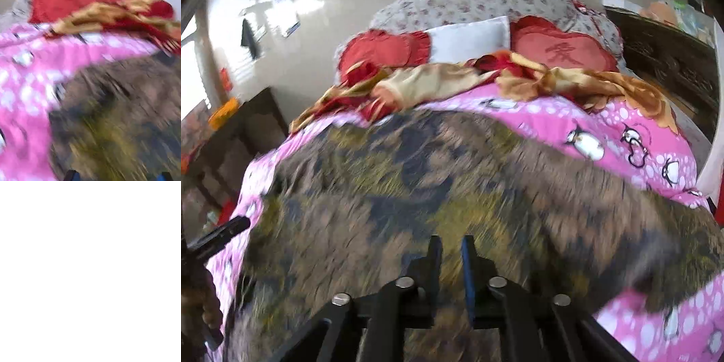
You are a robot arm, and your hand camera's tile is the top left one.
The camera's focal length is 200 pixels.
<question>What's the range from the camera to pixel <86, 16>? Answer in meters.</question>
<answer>0.324m</answer>
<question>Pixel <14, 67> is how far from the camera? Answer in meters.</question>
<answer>0.251m</answer>
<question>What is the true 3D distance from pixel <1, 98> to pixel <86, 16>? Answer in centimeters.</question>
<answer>19.5cm</answer>
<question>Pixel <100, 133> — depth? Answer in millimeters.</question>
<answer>186mm</answer>
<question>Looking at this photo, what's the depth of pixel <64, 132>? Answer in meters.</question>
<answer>0.174m</answer>
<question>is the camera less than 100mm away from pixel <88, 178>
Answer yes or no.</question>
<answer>no</answer>
